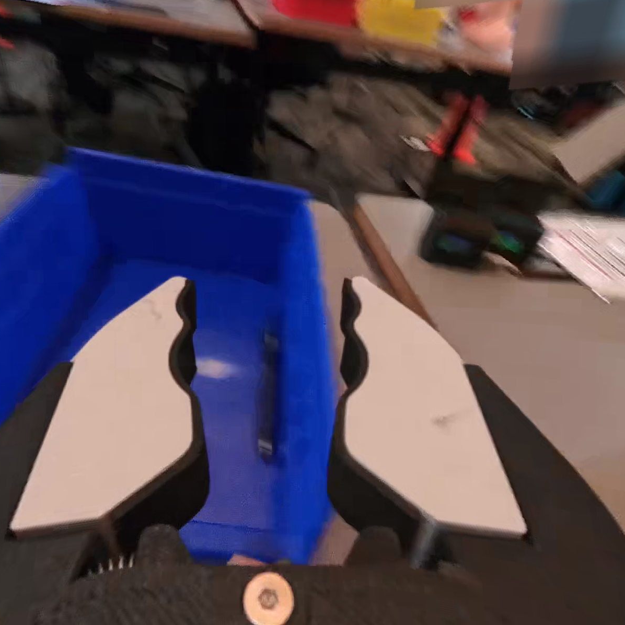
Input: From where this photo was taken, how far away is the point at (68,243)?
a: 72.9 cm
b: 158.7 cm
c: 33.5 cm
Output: c
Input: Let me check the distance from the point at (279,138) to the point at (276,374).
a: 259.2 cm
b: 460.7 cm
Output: a
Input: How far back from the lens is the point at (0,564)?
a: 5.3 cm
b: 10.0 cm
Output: a
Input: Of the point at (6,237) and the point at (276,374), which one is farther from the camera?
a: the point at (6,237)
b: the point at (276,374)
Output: b
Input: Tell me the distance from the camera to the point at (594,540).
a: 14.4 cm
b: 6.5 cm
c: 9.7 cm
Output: b
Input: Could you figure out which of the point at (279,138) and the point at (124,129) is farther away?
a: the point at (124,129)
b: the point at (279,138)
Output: b
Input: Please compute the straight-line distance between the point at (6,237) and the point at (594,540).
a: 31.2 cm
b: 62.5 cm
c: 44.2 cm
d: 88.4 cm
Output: a
